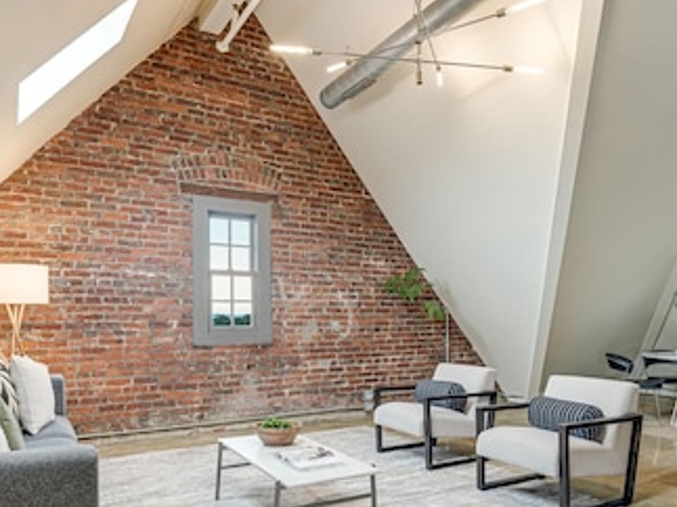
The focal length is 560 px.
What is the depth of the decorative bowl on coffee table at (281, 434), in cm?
328.7
